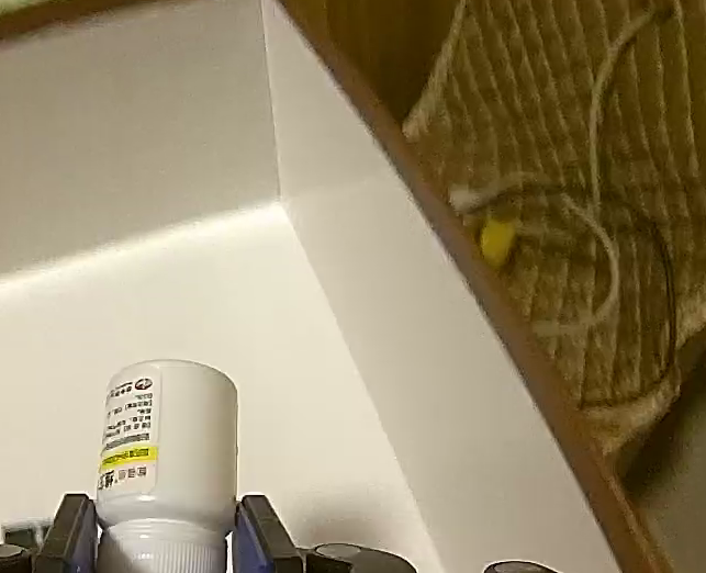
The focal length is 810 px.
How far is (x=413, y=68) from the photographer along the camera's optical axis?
980 millimetres

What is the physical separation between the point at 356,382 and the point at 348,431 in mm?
20

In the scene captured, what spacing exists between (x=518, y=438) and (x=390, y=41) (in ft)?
2.72

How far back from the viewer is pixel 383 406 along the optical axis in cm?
27.4

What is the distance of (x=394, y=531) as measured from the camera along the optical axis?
25.7cm

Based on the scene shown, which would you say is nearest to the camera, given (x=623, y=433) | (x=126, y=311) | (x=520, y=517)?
(x=520, y=517)

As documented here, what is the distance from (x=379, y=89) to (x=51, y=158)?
72.8 cm

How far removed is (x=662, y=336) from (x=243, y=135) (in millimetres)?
464

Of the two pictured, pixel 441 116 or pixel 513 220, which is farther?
pixel 441 116

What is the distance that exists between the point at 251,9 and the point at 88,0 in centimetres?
5.6

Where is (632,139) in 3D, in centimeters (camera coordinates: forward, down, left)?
(65.7, -12.1, -23.8)

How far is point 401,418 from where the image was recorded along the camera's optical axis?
259 millimetres

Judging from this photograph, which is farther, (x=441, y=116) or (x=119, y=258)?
(x=441, y=116)

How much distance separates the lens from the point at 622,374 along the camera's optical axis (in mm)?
677

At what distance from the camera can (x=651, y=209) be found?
65.7 cm

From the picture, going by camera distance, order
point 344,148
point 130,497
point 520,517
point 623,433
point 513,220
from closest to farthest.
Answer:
point 130,497 → point 520,517 → point 344,148 → point 623,433 → point 513,220

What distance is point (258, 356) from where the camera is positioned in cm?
30.0

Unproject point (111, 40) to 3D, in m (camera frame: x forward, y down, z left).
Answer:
(0.261, -0.084, 0.079)

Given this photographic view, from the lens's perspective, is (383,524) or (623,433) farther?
(623,433)

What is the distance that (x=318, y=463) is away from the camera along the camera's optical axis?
0.27 m

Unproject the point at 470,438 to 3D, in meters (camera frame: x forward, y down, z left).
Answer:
(0.197, 0.036, -0.029)

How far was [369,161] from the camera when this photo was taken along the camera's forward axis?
221 mm

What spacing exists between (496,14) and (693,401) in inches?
17.53
